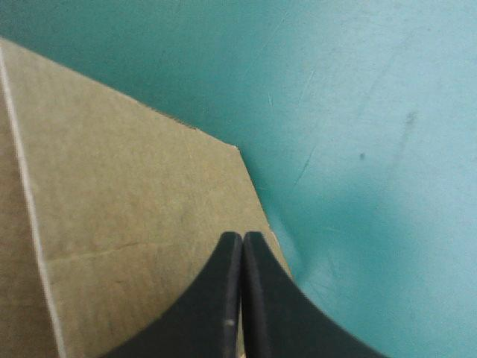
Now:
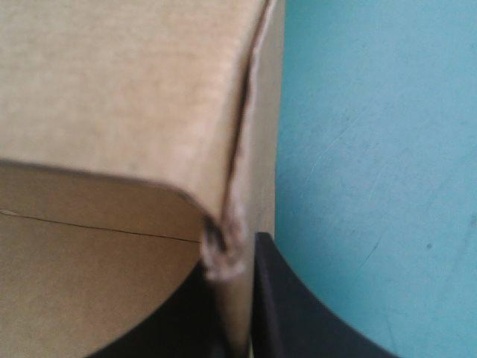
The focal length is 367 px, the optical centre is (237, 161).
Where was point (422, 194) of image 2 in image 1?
[353, 99]
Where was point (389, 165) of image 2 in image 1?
[316, 72]
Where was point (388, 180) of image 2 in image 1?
[316, 90]
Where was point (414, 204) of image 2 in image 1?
[344, 112]
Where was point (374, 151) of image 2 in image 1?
[300, 59]
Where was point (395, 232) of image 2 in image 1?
[325, 145]
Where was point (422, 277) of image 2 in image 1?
[356, 189]
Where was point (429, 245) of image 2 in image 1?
[362, 155]
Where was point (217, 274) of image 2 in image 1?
moved
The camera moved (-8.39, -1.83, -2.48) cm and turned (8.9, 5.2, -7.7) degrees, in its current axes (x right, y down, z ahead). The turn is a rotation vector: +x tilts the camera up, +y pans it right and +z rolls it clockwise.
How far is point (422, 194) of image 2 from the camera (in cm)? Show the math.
Match in image 1: (353, 99)
Lens distortion: small
Without the rotation = (353, 99) rotated by (-8.9, -5.2, 7.7) degrees = (319, 171)
Parallax in x = 319 - 422 = -103 px
Pixels from centre = 319 - 237 = 82 px
Depth = (focal length · move right - pixels from centre · move ahead) / parallax = (367 · (-8.39) - 82 · (-2.48)) / (-103) = (-3079.13 - (-203.36)) / (-103) = -2875.77 / (-103) = 27.9 cm
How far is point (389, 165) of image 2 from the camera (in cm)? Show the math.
Match in image 1: (316, 72)
Lens distortion: small
Without the rotation = (316, 72) rotated by (-8.9, -5.2, 7.7) degrees = (287, 140)
Parallax in x = 287 - 389 = -102 px
Pixels from centre = 287 - 237 = 50 px
Depth = (focal length · move right - pixels from centre · move ahead) / parallax = (367 · (-8.39) - 50 · (-2.48)) / (-102) = (-3079.13 - (-124)) / (-102) = -2955.13 / (-102) = 29.0 cm
